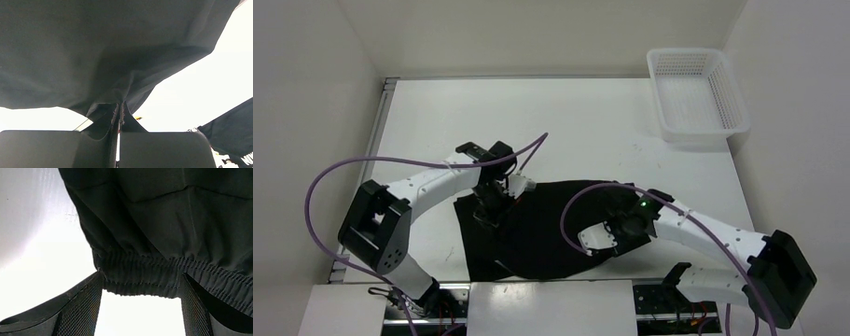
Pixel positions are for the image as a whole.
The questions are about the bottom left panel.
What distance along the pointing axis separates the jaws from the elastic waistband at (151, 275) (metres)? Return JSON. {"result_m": 0.010}
